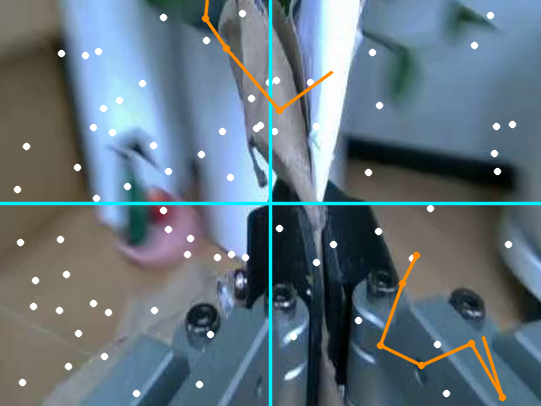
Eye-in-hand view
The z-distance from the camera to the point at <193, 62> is 0.83 meters.
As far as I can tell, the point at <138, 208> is 0.94 meters from the camera.
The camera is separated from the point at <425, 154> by 1.19 meters.
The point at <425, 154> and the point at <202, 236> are 0.71 meters apart.
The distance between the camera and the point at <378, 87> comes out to 1.19 meters.
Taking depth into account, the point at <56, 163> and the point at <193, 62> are 0.49 meters apart.
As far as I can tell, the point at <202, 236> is 1.02 meters from the camera.
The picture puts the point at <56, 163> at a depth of 1.03 meters.
